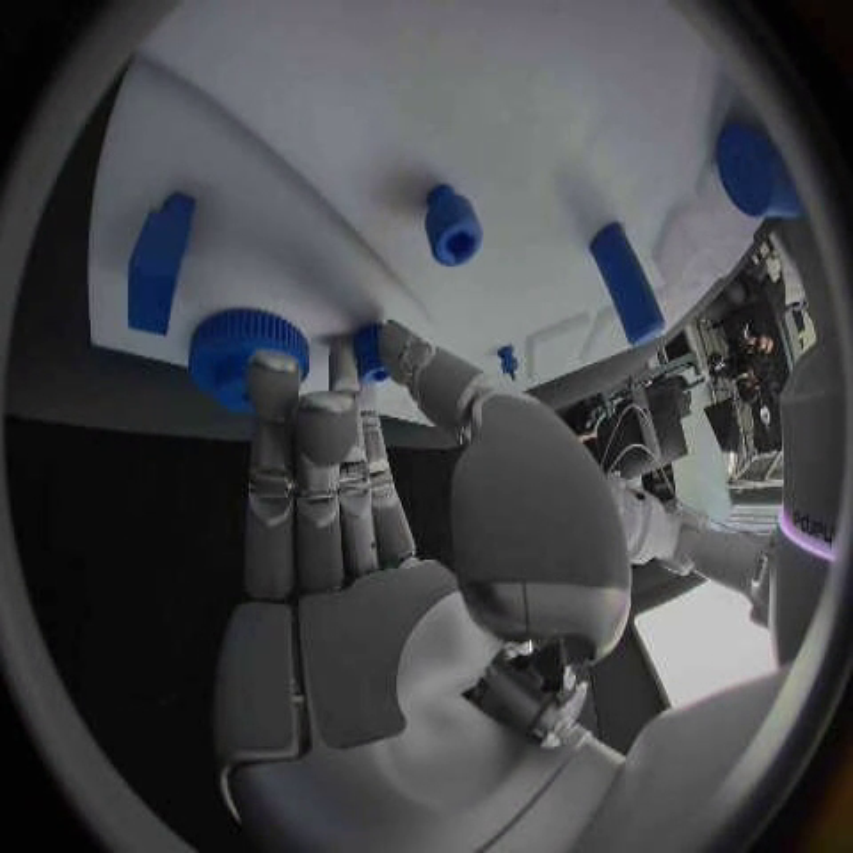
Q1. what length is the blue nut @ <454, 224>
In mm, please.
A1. 18 mm.

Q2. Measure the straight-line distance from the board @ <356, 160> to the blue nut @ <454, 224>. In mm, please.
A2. 25 mm.

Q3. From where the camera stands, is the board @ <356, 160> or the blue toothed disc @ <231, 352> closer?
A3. The board.

